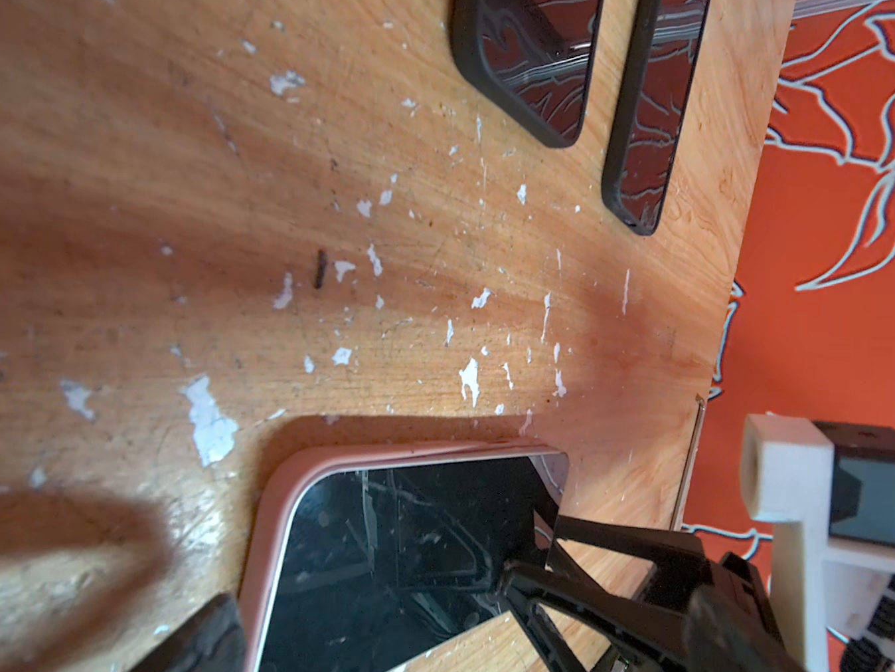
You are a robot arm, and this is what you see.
**Question:** left or right to line up w/ the white bracket located at (789, 472)? Format: JSON
**Answer:** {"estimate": "right"}

**Question:** What's the approach distance from the fingertips to the white bracket located at (789, 472), in centimetres? Format: JSON
**Answer:** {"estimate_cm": 5.4}

